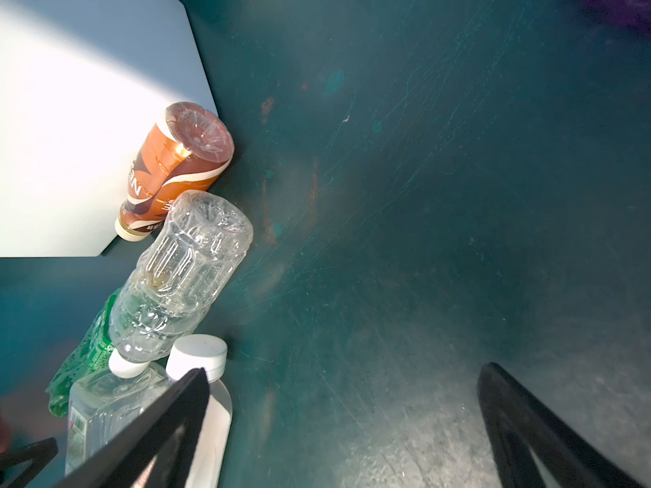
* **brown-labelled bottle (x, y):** 171,168
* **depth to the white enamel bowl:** not found
